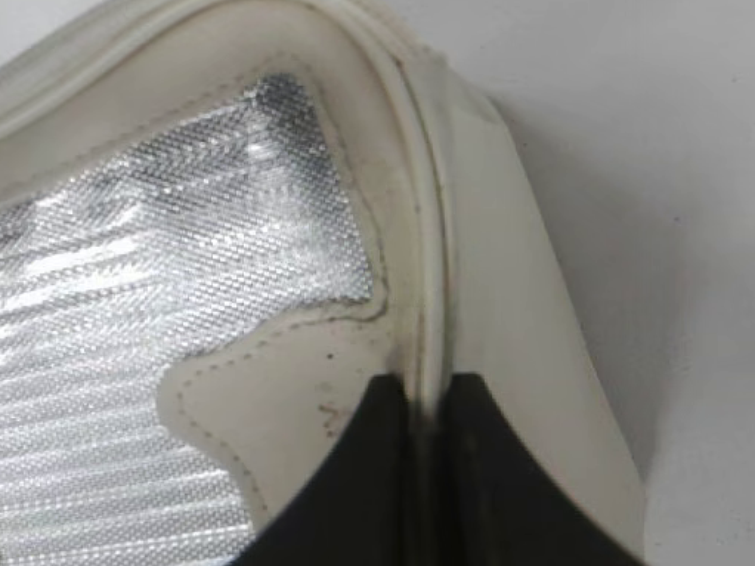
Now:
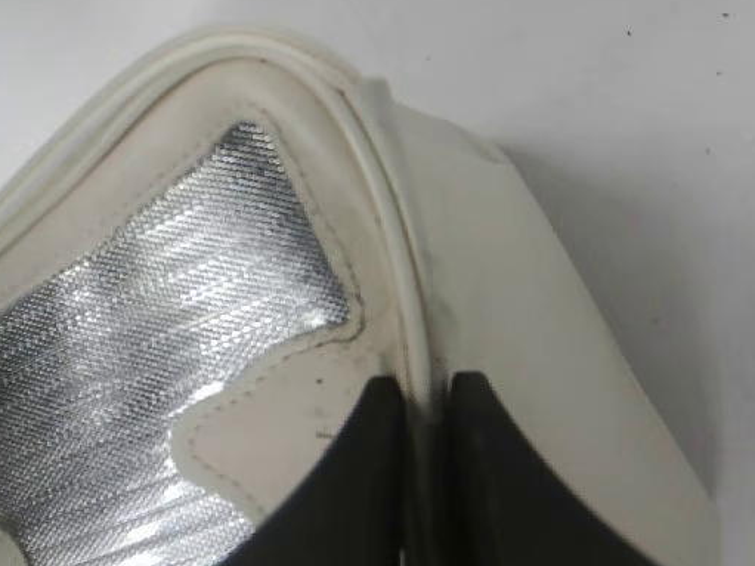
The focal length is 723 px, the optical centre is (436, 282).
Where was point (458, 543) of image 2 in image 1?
on the gripper
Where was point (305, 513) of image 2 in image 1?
on the gripper
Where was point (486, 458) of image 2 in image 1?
on the gripper
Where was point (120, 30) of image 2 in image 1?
out of view
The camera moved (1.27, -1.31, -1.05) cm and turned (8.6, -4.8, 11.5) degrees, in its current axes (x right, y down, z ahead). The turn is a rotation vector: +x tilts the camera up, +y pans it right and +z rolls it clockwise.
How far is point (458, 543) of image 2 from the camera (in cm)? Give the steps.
Same point in image 1: it moves with the camera, so can't triangulate
Depth by eye ≈ 10.2 cm
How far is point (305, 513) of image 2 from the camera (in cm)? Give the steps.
Same point in image 1: it moves with the camera, so can't triangulate
Depth by eye ≈ 7.9 cm
